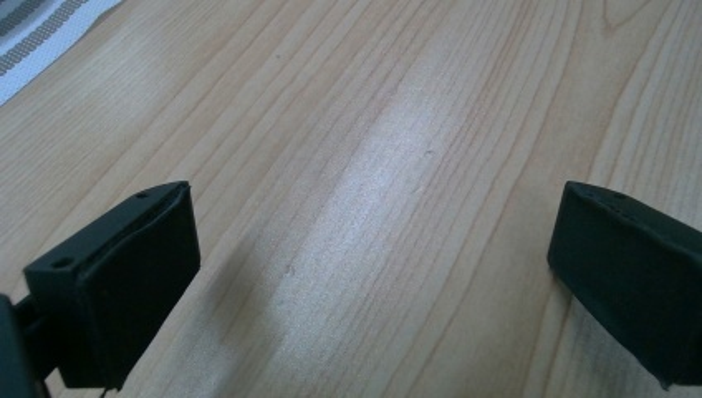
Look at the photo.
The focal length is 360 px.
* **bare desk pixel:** x=398, y=125
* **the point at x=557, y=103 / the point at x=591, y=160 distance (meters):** 0.023
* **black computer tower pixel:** not visible
